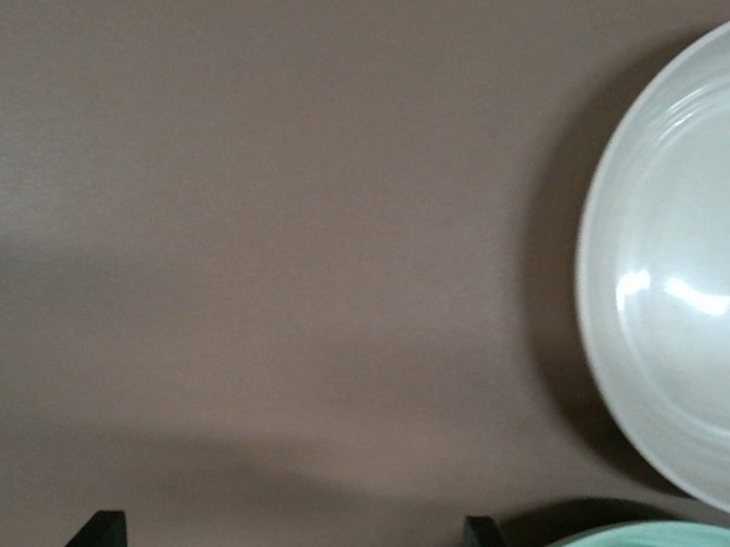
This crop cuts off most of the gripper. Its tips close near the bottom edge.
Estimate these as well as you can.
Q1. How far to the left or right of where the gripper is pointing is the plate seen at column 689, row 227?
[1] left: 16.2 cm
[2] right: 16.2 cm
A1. [2] right: 16.2 cm

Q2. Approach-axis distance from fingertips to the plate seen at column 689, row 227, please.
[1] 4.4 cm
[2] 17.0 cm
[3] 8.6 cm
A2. [3] 8.6 cm

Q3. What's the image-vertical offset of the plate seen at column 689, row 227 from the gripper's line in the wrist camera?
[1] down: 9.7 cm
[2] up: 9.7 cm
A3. [2] up: 9.7 cm

